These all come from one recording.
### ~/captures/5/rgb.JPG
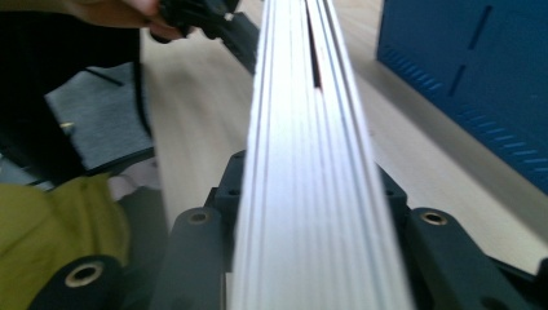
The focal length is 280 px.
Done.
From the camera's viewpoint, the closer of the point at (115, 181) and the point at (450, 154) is the point at (450, 154).
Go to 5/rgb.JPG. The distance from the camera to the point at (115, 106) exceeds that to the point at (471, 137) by 1.328 metres.
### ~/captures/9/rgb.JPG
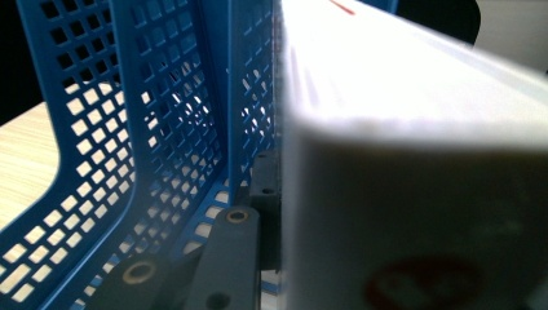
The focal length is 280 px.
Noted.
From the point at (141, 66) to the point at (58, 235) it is 0.192 metres.
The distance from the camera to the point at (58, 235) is 0.270 metres.
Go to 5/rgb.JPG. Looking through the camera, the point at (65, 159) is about 0.431 metres away.
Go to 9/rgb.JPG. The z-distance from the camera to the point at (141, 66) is 0.207 metres.
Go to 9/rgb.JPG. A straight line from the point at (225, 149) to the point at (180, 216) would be 0.100 metres long.
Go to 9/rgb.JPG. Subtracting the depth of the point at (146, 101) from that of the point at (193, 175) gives 0.088 metres.
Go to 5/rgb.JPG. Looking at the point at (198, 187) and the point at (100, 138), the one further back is the point at (100, 138).
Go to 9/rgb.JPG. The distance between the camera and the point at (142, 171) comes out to 0.226 metres.
